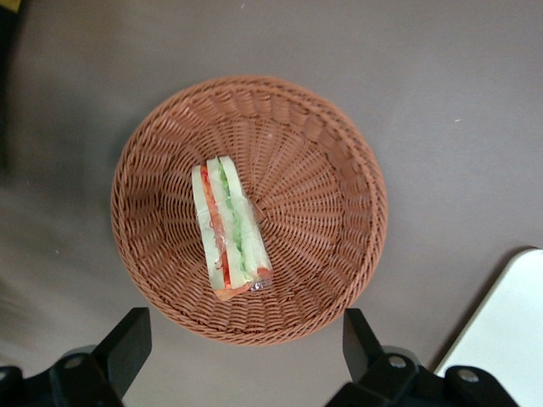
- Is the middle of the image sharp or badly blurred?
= Fairly sharp
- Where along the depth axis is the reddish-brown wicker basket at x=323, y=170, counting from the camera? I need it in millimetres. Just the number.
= 370
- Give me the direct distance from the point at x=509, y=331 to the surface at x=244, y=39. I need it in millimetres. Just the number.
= 474
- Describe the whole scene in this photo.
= A round woven wicker basket sits on a plain grey surface, with a wrapped sandwich lying inside it. Two black gripper fingers reach in from the bottom edge, and part of a pale, flat object shows at the lower right.
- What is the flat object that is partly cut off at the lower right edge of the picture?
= It is a plain, pale whitish object with a rounded corner.
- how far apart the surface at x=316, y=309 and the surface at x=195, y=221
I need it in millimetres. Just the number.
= 174
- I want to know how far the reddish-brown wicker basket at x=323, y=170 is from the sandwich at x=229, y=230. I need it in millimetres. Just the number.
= 131
